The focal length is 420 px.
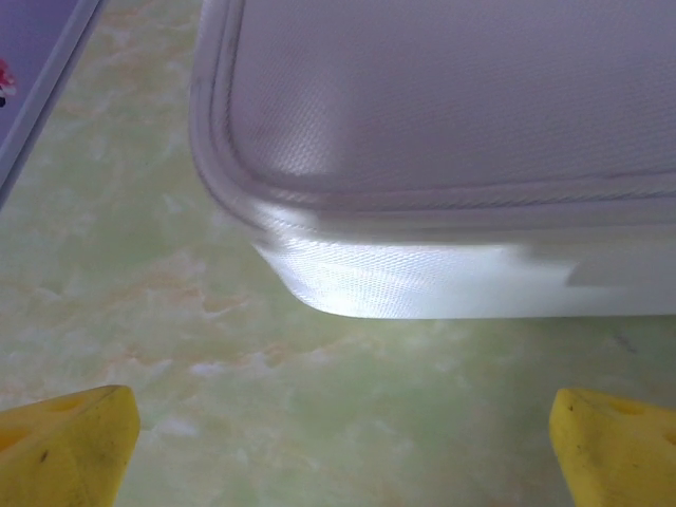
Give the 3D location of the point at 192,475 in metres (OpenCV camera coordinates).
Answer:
(-0.057, 0.088, 0.163)

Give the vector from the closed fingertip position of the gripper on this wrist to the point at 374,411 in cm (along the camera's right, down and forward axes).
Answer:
(1.3, 3.2, 6.5)

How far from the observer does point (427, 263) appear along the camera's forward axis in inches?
4.16

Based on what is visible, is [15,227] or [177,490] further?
[15,227]

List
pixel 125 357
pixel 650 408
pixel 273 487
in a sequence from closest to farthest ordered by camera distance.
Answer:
pixel 650 408
pixel 273 487
pixel 125 357

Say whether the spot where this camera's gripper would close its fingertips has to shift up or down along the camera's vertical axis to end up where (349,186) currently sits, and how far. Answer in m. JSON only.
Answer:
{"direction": "up", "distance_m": 0.045}

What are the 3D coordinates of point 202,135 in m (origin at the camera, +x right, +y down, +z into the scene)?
(-0.035, -0.030, 0.105)

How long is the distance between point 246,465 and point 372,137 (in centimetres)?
13.4

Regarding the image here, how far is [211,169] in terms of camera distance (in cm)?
10.1

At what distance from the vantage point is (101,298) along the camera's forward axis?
0.199 metres

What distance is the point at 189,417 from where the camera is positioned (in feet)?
0.562

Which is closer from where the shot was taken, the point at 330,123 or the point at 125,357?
the point at 330,123

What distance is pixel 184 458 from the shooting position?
0.165 m

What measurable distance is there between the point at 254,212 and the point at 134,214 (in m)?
0.145

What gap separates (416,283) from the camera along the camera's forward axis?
0.401ft

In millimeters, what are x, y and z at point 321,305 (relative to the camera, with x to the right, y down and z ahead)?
(-6, 21, 164)

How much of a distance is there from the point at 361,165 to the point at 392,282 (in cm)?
4.1

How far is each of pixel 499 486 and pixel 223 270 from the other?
142mm

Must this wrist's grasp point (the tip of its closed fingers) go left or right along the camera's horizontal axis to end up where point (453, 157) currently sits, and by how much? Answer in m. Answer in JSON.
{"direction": "right", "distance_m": 0.025}

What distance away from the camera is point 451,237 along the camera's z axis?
9.1 cm

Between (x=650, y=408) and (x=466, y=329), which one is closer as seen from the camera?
(x=650, y=408)

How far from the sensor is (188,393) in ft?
0.575

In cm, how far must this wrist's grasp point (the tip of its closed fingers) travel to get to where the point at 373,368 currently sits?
7.5

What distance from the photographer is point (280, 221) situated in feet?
0.314

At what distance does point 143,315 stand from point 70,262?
2.17 inches

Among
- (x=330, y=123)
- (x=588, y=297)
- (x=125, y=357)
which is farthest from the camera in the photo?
(x=125, y=357)

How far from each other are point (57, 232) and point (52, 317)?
47 millimetres
